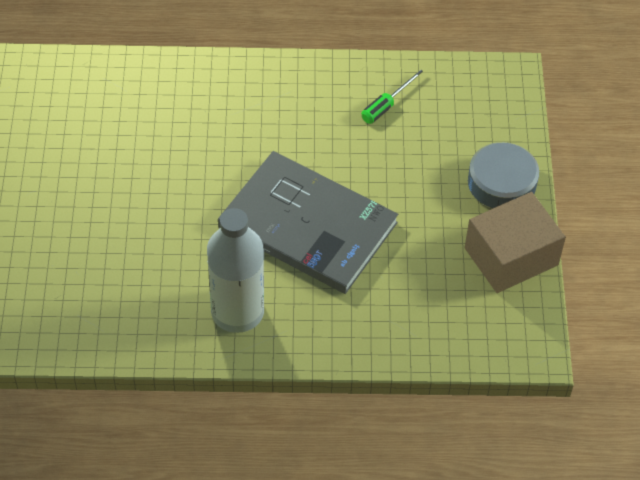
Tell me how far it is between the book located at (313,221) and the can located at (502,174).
0.24 m

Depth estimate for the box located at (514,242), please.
1.85 m

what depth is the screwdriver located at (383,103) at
2.02 m

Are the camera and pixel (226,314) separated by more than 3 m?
no

